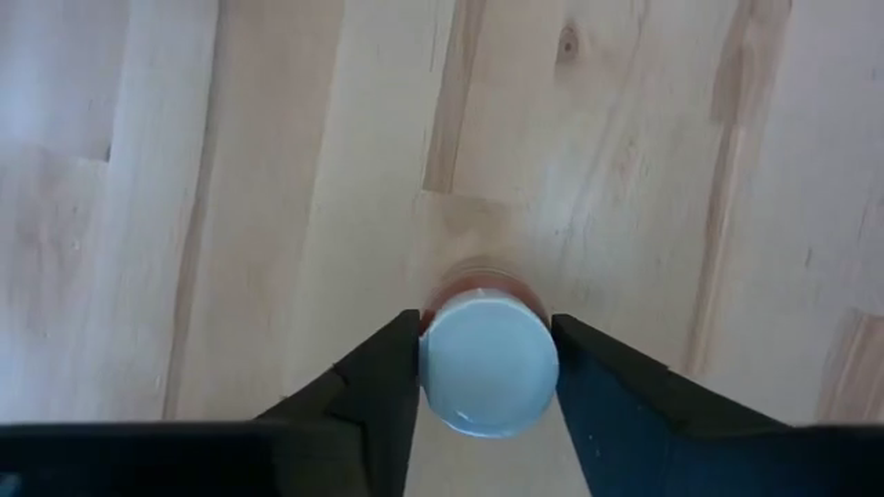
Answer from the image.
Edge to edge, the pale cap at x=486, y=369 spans 28 millimetres.
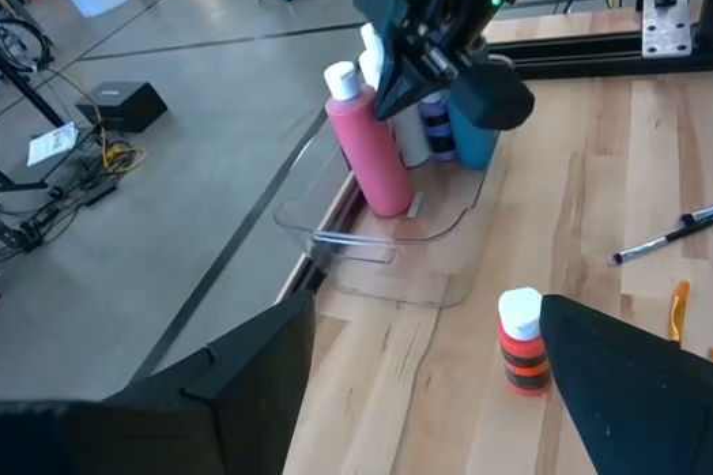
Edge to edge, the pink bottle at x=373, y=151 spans 50 millimetres.
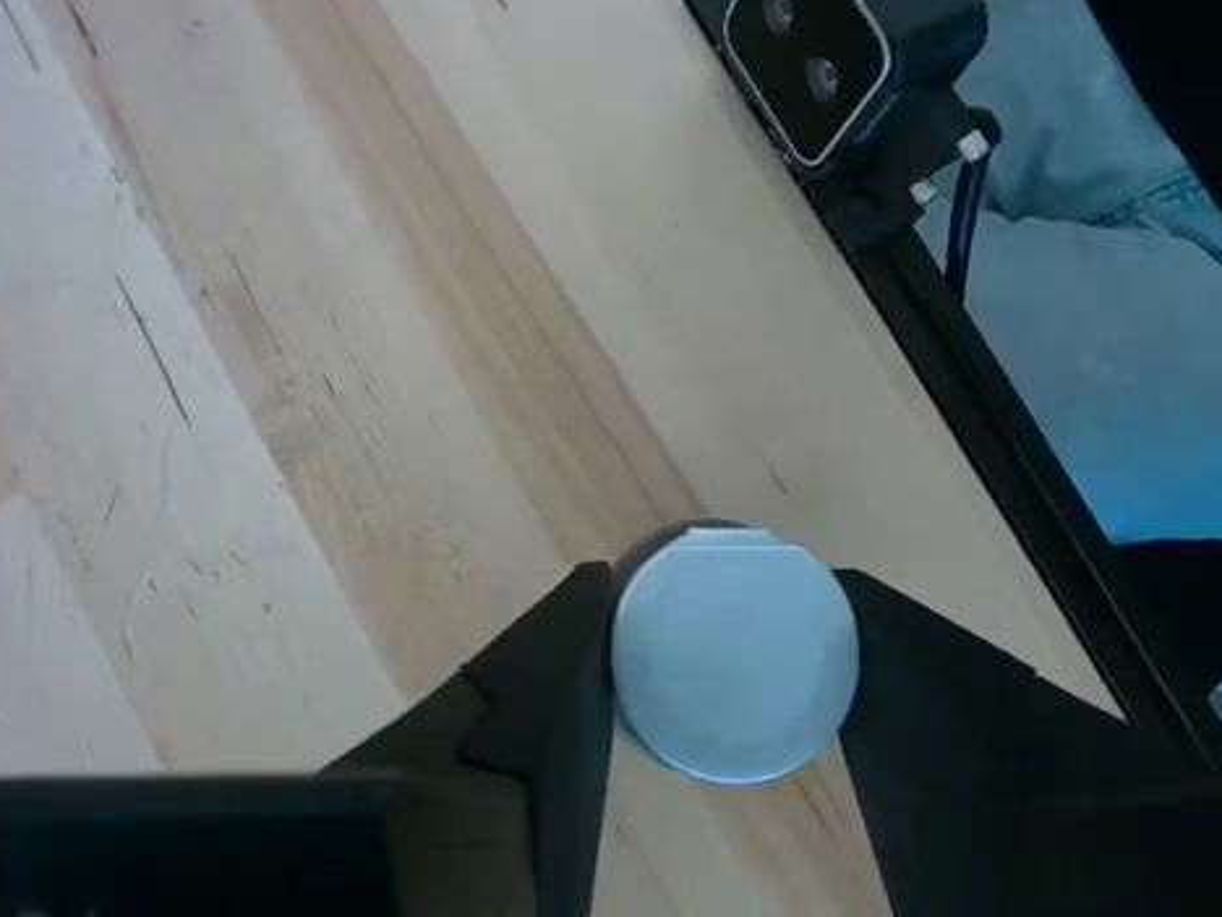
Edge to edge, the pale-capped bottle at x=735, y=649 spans 27 millimetres.
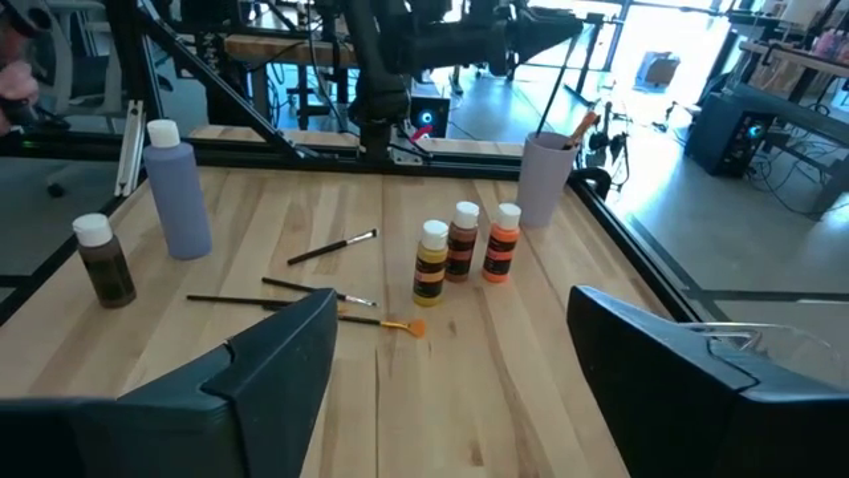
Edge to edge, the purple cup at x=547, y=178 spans 65 millimetres.
